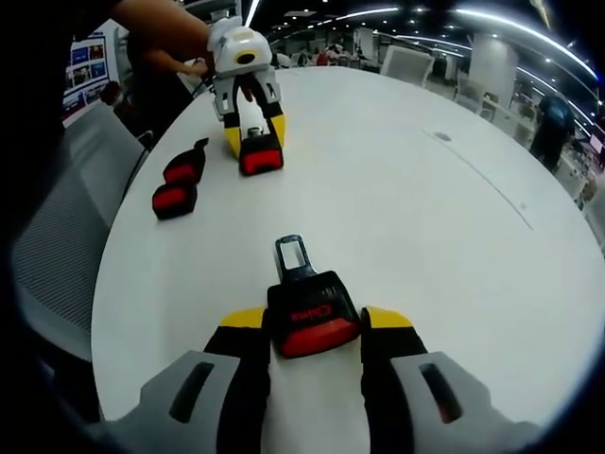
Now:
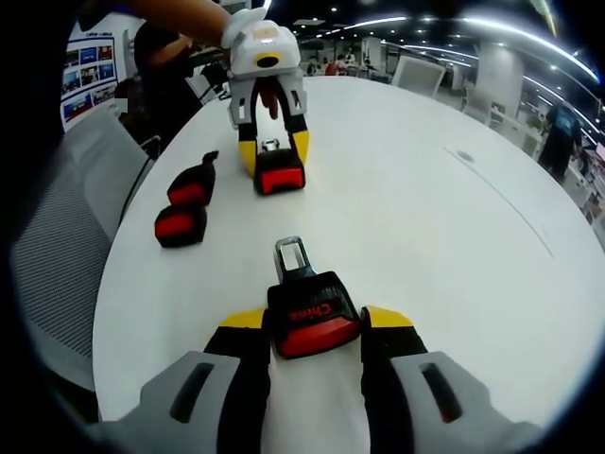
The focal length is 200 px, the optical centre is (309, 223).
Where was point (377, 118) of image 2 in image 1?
[361, 105]
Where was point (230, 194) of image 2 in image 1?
[218, 174]
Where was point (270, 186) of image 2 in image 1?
[252, 167]
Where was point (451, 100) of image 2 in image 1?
[444, 90]
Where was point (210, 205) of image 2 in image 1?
[200, 183]
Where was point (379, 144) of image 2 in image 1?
[359, 127]
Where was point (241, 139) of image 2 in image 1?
[226, 127]
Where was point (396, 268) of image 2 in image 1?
[365, 232]
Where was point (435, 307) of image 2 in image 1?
[404, 268]
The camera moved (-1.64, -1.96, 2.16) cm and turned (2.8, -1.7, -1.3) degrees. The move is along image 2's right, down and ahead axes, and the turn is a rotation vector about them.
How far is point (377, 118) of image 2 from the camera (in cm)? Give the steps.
Same point in image 1: (361, 105)
Lens distortion: too large to triangulate
Estimated depth ~ 43.0 cm
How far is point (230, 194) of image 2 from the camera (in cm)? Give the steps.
Same point in image 1: (218, 174)
Lens distortion: too large to triangulate
Estimated depth ~ 23.6 cm
